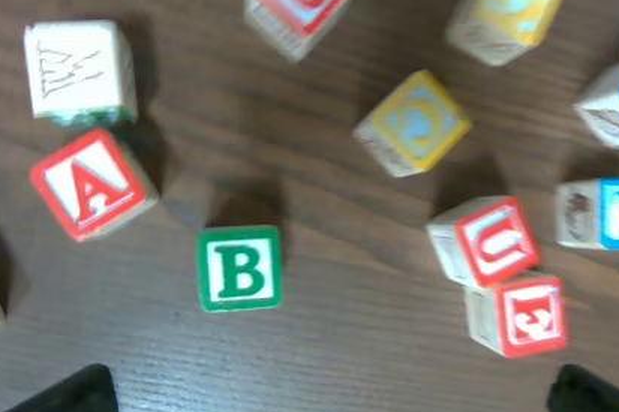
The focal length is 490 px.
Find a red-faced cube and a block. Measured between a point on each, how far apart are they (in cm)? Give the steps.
Red-faced cube: pixel (96, 191), depth ≈ 16.9 cm
Block: pixel (417, 123), depth ≈ 19.1 cm
Offset in the image plane ≈ 11.9 cm
Depth offset = 19.1 − 16.9 = 2.2 cm
Straight-line distance = √(offset in the image plane² + depth offset²) = √(11.9² + 2.2²) = 12.1 cm
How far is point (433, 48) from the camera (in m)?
0.224
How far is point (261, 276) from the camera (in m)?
0.180
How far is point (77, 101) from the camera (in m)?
0.167
